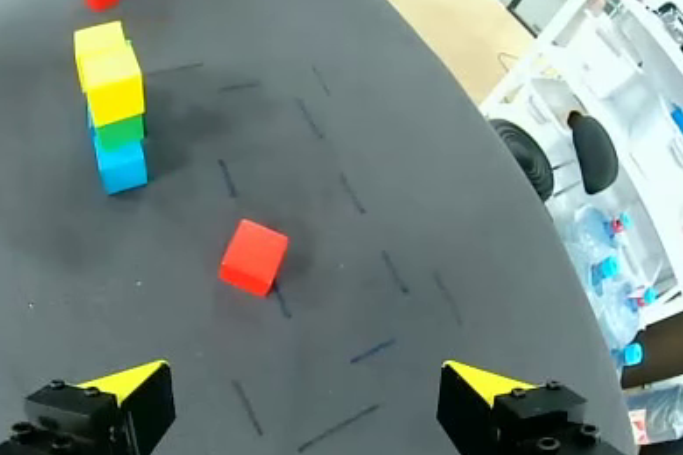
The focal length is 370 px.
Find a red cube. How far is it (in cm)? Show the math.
Position in the image: (256, 251)
Opposite edges: (228, 247), (277, 268)
Span in the image = √((277 − 228)² + (268 − 247)²) = 53 px
True span ≈ 2.9 cm
Distance = focal length × true span / span in the image = 370 × 2.9 / 53 = 20.2 cm
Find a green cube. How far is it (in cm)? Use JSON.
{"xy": [116, 135], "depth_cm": 18.6}
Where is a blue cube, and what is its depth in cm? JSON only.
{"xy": [123, 170], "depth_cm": 20.8}
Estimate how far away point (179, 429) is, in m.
0.18
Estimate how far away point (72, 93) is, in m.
0.24
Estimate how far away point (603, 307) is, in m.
0.84
